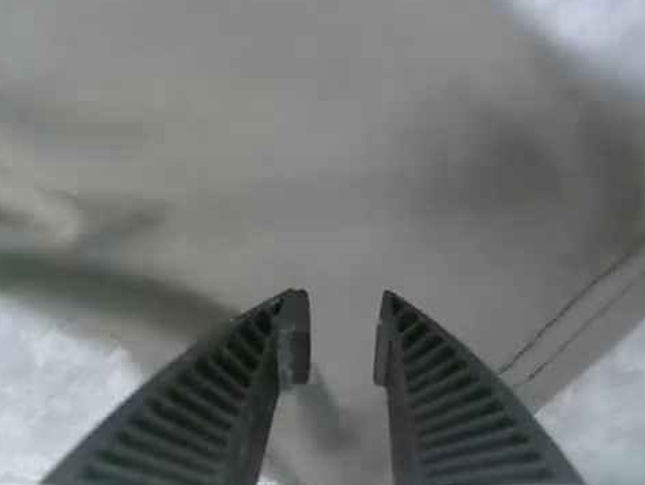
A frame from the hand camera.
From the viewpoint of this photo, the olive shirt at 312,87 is 16.1 cm away.
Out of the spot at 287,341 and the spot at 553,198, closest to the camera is the spot at 287,341.
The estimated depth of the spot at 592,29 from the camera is 15.4 cm.
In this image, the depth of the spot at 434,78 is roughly 16.0 cm.
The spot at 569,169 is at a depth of 16.9 cm.
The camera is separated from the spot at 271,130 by 16.6 cm.
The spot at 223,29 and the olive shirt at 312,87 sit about 2.7 cm from each other.
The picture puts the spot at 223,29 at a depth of 15.5 cm.
